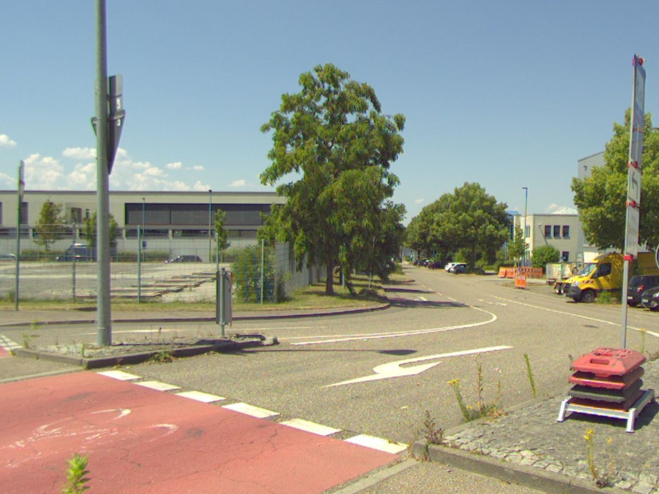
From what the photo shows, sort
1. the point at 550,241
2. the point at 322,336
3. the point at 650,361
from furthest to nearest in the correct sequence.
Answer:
1. the point at 550,241
2. the point at 322,336
3. the point at 650,361

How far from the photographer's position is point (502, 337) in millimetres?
10997

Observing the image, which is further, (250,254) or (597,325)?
(250,254)

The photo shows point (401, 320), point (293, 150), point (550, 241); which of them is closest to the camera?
point (401, 320)

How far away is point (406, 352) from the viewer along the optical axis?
8356mm

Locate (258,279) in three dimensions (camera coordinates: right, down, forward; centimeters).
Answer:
(-248, 111, 2252)

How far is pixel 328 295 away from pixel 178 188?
6267 centimetres

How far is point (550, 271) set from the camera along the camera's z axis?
41765 mm

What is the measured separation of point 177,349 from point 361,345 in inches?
101

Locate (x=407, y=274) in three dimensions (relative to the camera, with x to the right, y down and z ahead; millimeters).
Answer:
(7169, 2404, 57183)

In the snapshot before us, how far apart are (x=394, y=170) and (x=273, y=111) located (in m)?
5.90

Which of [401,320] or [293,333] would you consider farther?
[401,320]

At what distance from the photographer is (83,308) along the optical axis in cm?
1508

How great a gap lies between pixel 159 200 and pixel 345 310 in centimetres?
6744

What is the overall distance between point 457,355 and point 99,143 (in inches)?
207

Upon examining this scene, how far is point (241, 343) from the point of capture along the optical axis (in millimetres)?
8754

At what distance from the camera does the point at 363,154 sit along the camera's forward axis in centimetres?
2590

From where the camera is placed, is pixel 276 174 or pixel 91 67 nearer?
pixel 91 67

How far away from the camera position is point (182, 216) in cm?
8142

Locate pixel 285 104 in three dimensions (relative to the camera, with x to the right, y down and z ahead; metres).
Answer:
(-1.82, -5.79, 26.88)

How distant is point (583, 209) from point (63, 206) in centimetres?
6967

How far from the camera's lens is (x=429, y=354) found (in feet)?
27.4

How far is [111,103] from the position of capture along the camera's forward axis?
8.01 metres
